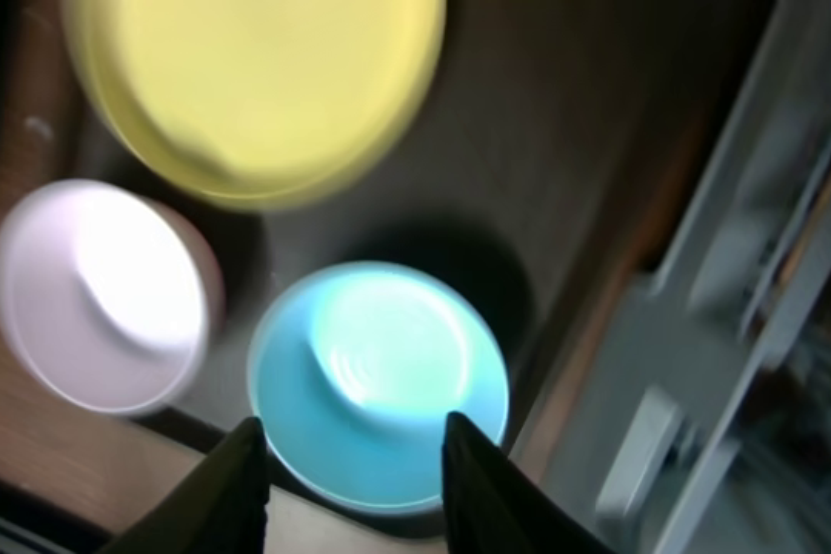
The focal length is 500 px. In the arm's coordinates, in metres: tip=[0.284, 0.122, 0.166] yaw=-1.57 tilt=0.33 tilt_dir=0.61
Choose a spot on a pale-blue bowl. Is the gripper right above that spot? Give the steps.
Pale-blue bowl: at (368, 462)
Going straight down, the gripper lands at: (407, 295)
Offset right in the picture ~ -0.017 m
Offset up in the picture ~ -0.087 m
Picture right, in the arm's axes = (cos(yaw), sin(yaw)) = (cos(-1.57), sin(-1.57)) = (0.001, -1.000)
Picture up, in the arm's axes = (-sin(yaw), cos(yaw)) = (1.000, 0.001)
Move = offset right * picture right + offset up * picture up = -0.017 * (0.001, -1.000) + (-0.087) * (1.000, 0.001) = (-0.087, 0.017) m
New position = tip + move = (0.284, 0.122) + (-0.087, 0.017) = (0.197, 0.139) m
Length of the move = sqrt((-0.087)**2 + 0.017**2) = 0.089 m
Lined up (within 0.02 m)? 0.089 >= 0.02, so no
